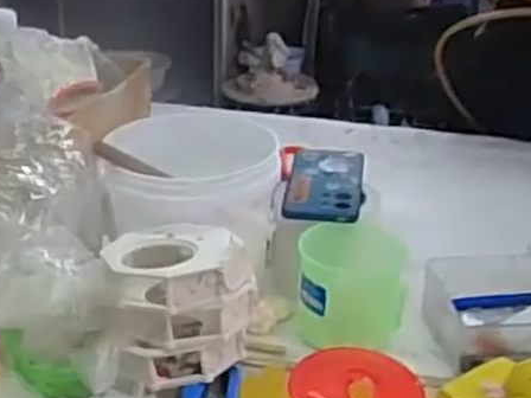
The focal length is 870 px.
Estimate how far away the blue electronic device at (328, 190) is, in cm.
94.1
